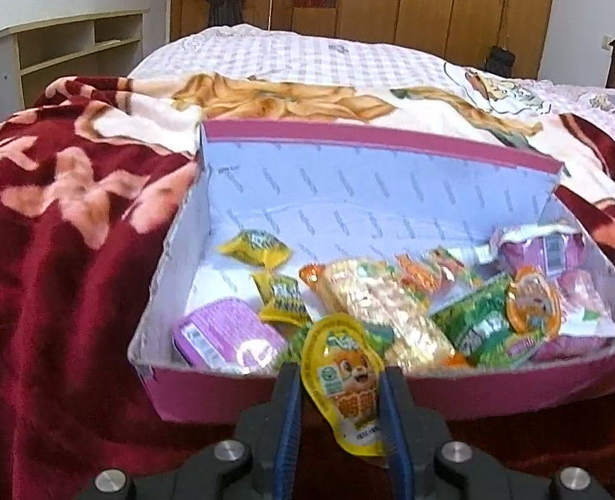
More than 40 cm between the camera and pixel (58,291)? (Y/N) N.
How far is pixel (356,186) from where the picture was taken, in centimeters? Around 28.2 cm.
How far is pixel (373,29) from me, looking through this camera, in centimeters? Around 247.0 cm.
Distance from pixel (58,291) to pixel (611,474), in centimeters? Around 34.1 cm.
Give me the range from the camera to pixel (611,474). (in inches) Around 5.4 in.
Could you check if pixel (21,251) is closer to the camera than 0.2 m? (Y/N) N.
